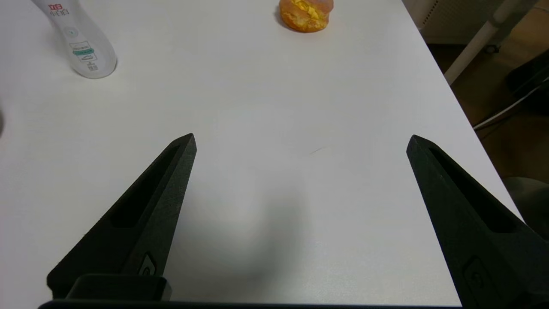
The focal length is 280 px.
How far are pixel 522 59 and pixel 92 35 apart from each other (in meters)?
2.424

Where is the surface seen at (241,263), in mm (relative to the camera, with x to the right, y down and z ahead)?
(-30, 89, 236)

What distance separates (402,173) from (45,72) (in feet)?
1.393

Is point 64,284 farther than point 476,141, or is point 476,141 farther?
point 476,141

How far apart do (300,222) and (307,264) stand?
0.126 ft

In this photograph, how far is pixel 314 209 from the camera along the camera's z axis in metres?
0.270

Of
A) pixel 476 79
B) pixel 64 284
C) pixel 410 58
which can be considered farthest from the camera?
pixel 476 79

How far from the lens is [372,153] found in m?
0.312

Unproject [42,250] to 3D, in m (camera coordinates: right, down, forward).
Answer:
(-0.190, 0.075, 0.225)

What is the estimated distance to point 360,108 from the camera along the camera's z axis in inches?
13.56

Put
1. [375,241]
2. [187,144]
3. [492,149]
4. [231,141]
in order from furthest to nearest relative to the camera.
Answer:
[492,149]
[231,141]
[375,241]
[187,144]

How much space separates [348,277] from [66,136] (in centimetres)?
30.8

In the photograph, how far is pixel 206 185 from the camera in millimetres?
271

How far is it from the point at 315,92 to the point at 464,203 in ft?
0.923

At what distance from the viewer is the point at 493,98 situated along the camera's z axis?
1.584m

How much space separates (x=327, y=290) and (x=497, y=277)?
17.9 cm

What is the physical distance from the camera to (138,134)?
294 mm

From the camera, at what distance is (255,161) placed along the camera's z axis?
0.292 meters

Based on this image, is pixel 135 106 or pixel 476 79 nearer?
pixel 135 106

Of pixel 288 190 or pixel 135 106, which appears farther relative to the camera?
pixel 135 106

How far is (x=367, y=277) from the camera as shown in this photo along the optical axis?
9.48 inches

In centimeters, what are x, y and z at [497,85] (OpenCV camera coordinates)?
(131.2, -43.1, 164.7)

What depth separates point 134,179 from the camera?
267mm
